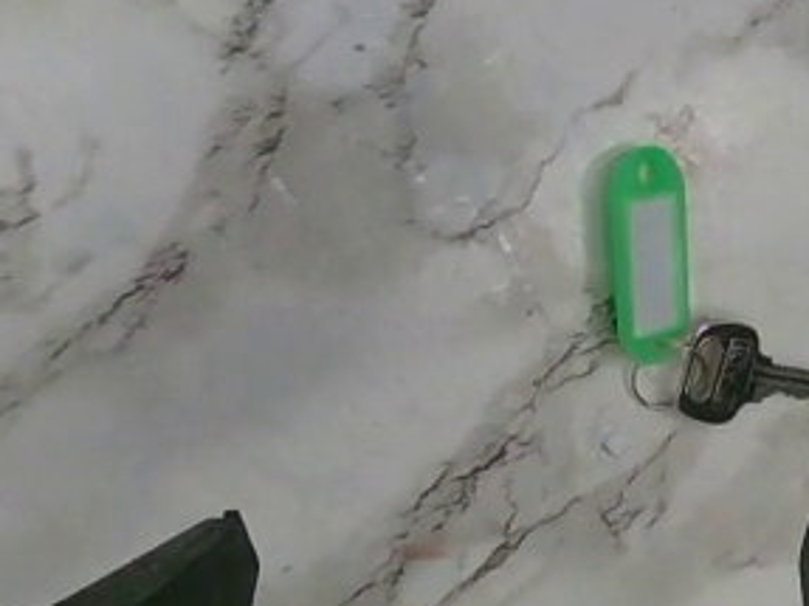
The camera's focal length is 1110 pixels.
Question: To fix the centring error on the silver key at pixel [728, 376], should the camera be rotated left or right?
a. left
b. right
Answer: b

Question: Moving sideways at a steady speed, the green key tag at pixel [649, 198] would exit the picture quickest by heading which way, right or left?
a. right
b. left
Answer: a

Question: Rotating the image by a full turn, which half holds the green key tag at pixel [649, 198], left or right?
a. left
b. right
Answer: b

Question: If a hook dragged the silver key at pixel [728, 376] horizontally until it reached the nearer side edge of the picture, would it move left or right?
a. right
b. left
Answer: a

